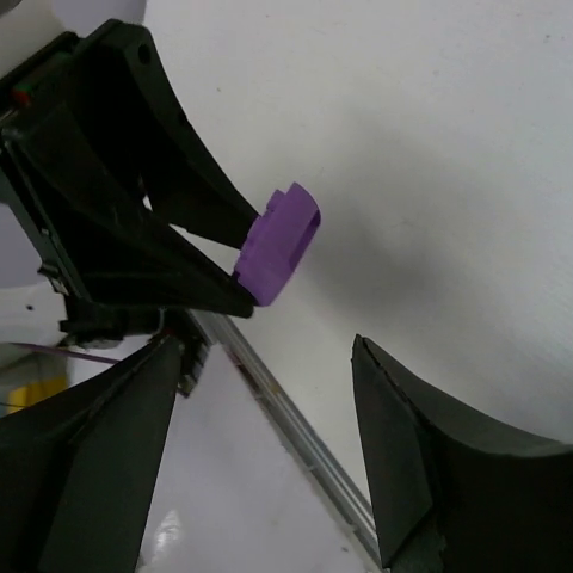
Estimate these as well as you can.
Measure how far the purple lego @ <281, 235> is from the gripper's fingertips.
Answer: 50 millimeters from the fingertips.
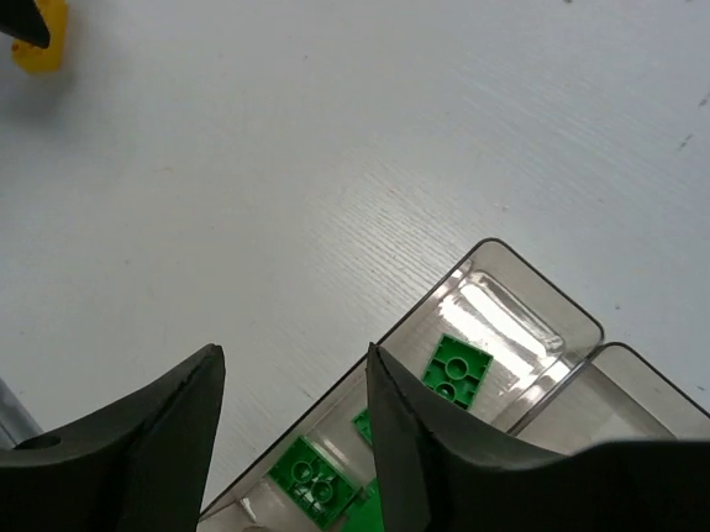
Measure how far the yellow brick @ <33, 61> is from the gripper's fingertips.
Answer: 412 millimeters from the fingertips.
